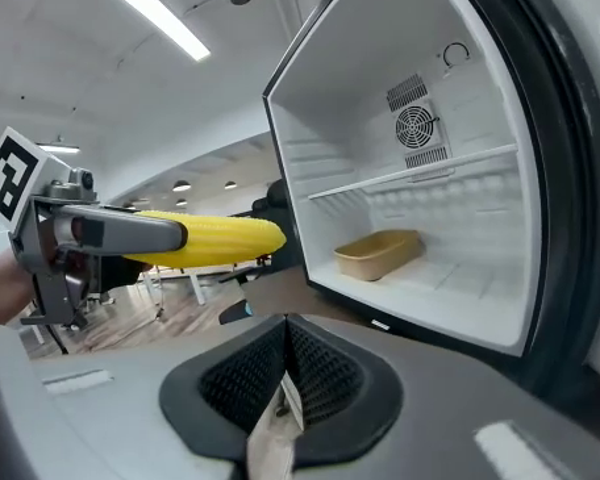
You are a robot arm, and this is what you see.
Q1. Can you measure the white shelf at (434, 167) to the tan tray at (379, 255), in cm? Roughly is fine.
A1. The distance is about 19 centimetres.

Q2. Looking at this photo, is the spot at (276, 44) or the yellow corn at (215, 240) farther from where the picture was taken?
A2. The spot at (276, 44), I'd say.

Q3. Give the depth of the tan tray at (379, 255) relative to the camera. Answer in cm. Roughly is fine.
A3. Around 35 centimetres.

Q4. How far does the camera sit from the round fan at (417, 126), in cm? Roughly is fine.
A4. I'd estimate 32 centimetres.

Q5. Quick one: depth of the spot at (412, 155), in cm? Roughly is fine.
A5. Its depth is about 36 centimetres.

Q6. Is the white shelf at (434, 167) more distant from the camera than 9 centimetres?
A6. Yes

